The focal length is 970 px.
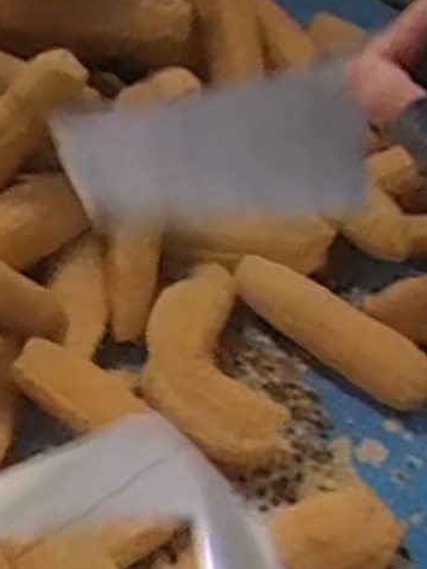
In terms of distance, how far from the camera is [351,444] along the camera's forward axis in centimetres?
102.1

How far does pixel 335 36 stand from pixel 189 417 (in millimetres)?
632

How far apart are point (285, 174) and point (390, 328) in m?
0.675

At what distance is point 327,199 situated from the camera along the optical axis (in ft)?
1.450

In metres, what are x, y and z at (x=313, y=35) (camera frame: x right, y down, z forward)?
(0.129, -0.330, 1.323)

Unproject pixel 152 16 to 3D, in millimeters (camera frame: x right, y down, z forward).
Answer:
(-74, -321, 1167)

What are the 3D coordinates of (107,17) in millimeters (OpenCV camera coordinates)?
(-127, -319, 1161)

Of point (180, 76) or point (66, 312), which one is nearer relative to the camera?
point (66, 312)

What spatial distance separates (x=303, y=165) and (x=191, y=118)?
55 mm

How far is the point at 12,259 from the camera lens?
98.4 cm

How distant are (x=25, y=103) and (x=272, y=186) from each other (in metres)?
0.591

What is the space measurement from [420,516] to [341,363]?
185 mm

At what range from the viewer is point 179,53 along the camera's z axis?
3.867ft

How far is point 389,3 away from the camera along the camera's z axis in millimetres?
1759

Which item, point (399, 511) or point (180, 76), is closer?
point (399, 511)

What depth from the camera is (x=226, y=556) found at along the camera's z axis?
0.362 meters

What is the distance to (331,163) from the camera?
16.74 inches

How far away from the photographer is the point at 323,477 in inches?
38.63

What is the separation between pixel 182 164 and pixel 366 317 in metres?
0.670

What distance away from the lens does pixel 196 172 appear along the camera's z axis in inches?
16.94
